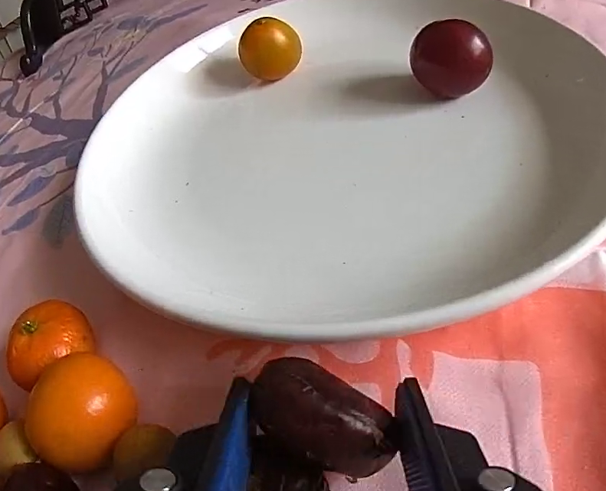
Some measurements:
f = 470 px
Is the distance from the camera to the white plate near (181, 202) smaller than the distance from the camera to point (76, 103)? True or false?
True.
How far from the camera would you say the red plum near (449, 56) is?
197 millimeters.
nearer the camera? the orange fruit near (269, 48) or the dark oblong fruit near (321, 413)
The dark oblong fruit.
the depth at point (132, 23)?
440 millimeters.
